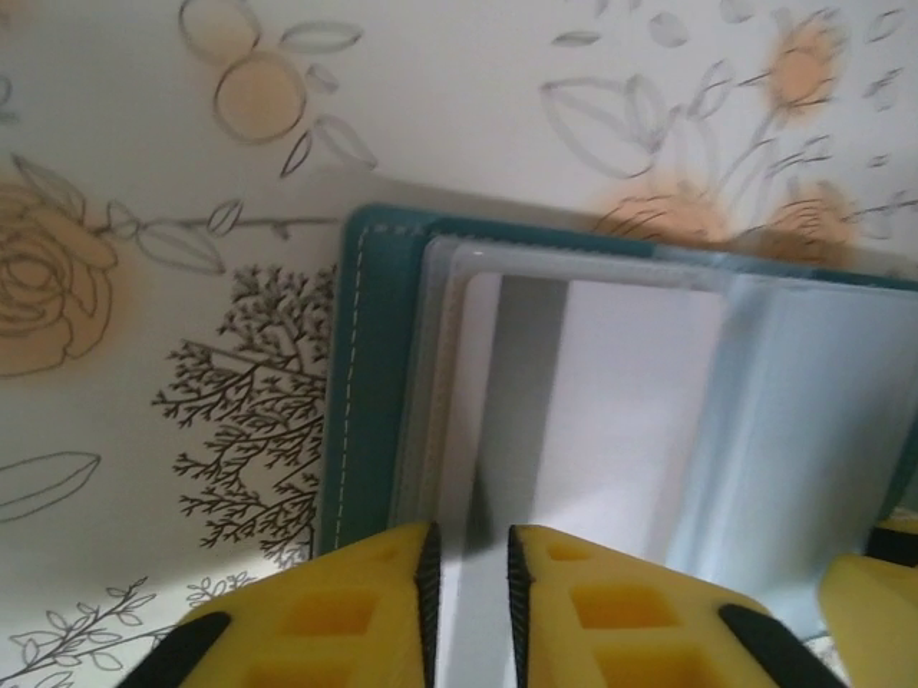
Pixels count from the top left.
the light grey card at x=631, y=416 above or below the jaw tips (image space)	above
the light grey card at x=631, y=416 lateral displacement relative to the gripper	right: 30 mm
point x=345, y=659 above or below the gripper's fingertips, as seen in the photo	below
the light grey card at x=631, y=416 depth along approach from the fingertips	21 mm
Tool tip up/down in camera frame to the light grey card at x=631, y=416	up
